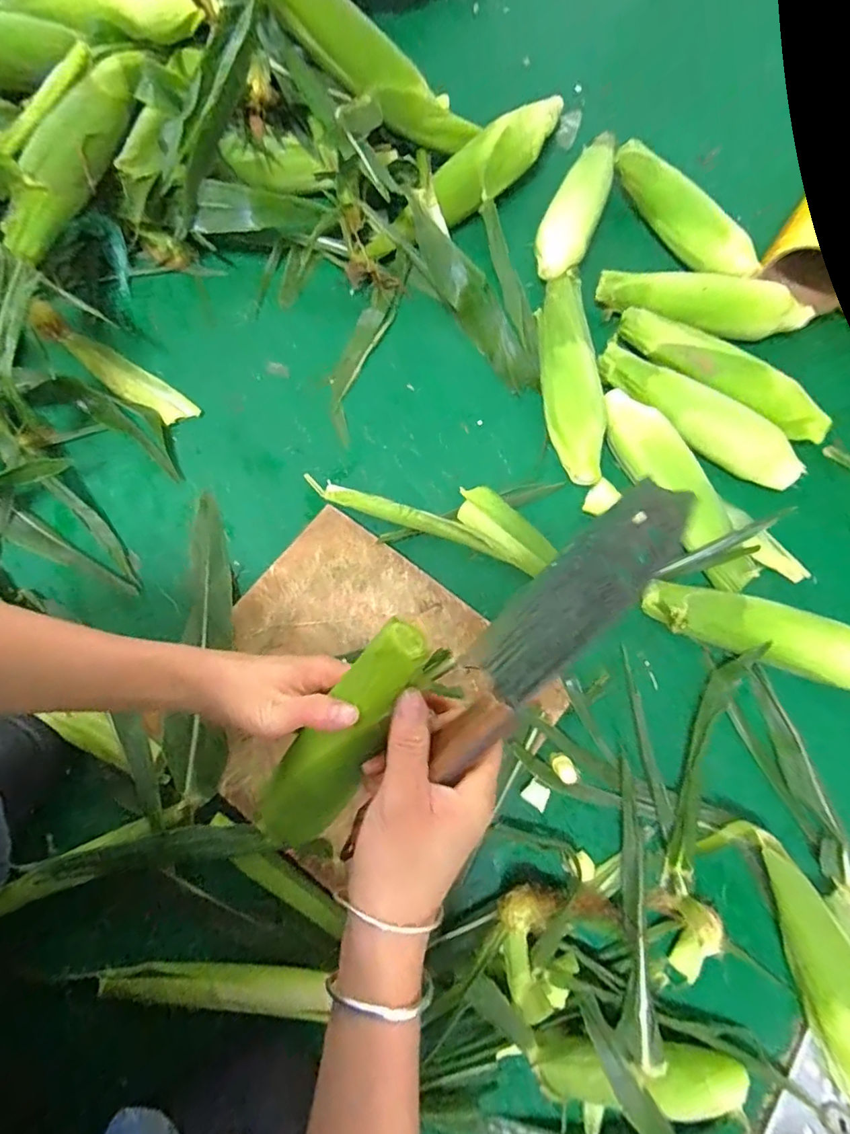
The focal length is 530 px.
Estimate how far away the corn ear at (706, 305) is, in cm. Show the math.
Endpoints: (595, 290), (815, 318)
True size ≈ 24.3 cm
Size in pixels = √((815 − 595)² + (318 − 290)²) = 222 px
Distance = focal length × true size ÷ size in pixels = 530 × 24.3 ÷ 222 = 58.0 cm
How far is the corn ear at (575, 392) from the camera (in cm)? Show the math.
Endpoints: (561, 275), (587, 488)
True size ≈ 22.3 cm
Size in pixels = √((587 − 561)² + (488 − 275)²) = 215 px
Distance = focal length × true size ÷ size in pixels = 530 × 22.3 ÷ 215 = 55.0 cm
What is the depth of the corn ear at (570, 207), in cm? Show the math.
Endpoints: (609, 133), (545, 282)
True size ≈ 19.0 cm
Size in pixels = √((609 − 545)² + (282 − 133)²) = 162 px
Distance = focal length × true size ÷ size in pixels = 530 × 19.0 ÷ 162 = 62.2 cm
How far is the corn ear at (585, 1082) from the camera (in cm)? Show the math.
Endpoints: (533, 1068), (749, 1090)
True size ≈ 16.6 cm
Size in pixels = √((749 − 533)² + (1090 − 1068)²) = 217 px
Distance = focal length × true size ÷ size in pixels = 530 × 16.6 ÷ 217 = 40.5 cm
